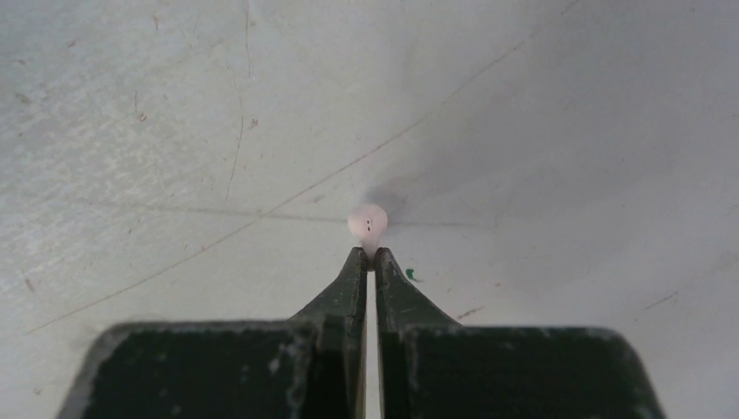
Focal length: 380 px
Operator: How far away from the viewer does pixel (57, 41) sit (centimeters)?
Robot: Approximately 11.2cm
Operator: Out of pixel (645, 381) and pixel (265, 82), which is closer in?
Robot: Pixel (645, 381)
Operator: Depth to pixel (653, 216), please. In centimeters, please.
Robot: Approximately 20.5cm
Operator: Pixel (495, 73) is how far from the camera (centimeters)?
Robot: Approximately 14.7cm
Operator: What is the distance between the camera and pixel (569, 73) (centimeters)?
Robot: Approximately 15.3cm
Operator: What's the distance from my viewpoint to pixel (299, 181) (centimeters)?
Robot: Approximately 15.1cm
